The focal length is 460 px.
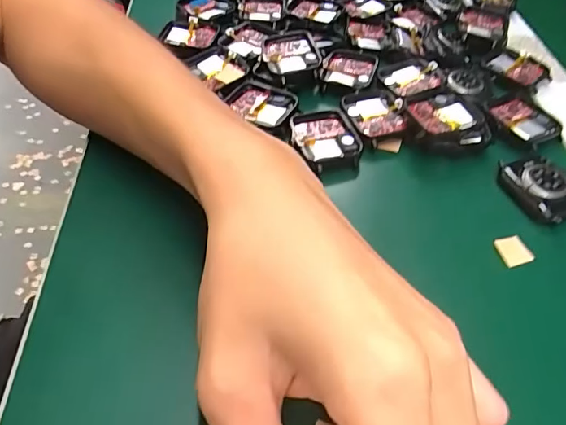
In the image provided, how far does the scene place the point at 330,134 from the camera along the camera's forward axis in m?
0.278

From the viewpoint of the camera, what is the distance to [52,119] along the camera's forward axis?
1.394 m

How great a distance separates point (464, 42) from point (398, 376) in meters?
0.298

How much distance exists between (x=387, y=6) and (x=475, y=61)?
9.3 centimetres

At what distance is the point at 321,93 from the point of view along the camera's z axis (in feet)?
1.013

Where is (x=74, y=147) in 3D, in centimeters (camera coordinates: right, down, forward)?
(-60.0, -18.8, 134.4)

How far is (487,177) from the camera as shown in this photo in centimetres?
27.0

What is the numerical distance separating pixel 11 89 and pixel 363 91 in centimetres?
149.1

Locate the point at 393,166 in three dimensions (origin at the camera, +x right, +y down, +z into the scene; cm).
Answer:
(6.8, -2.8, 28.2)

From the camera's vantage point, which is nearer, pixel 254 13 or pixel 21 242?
pixel 254 13

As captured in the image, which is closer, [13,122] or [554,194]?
[554,194]

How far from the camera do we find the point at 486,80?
12.45 inches

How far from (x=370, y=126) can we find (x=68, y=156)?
1.238 meters

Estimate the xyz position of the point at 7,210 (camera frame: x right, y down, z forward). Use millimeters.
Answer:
(-702, -7, 1202)

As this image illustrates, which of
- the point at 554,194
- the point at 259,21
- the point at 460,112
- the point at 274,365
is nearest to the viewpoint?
the point at 274,365

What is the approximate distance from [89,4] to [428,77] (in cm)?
21.9

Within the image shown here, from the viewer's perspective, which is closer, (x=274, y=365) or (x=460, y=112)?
(x=274, y=365)

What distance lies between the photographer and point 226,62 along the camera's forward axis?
0.319 meters

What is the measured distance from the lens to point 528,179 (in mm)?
256

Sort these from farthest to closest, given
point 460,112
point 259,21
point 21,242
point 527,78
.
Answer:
point 21,242
point 259,21
point 527,78
point 460,112

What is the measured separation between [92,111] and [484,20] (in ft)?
0.970

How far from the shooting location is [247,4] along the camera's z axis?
1.226ft

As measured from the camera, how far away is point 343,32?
0.342 metres
